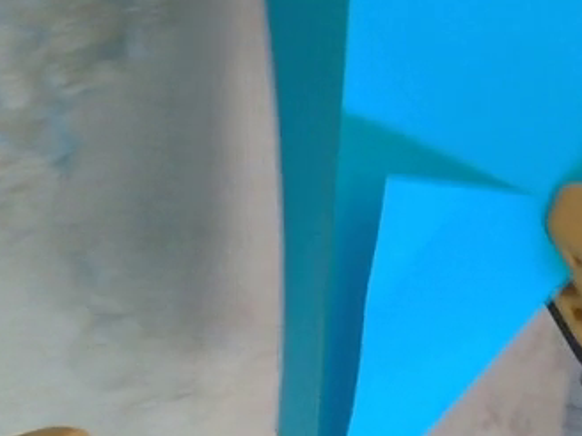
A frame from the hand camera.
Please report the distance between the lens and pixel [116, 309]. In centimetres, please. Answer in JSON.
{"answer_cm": 24.9}

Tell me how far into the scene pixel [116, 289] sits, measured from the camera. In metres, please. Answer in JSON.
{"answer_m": 0.248}

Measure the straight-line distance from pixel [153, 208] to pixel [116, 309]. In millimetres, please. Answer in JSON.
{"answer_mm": 38}

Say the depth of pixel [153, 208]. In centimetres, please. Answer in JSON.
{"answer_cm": 25.7}

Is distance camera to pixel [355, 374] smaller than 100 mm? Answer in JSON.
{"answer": false}

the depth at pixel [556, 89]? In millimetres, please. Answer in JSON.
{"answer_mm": 184}

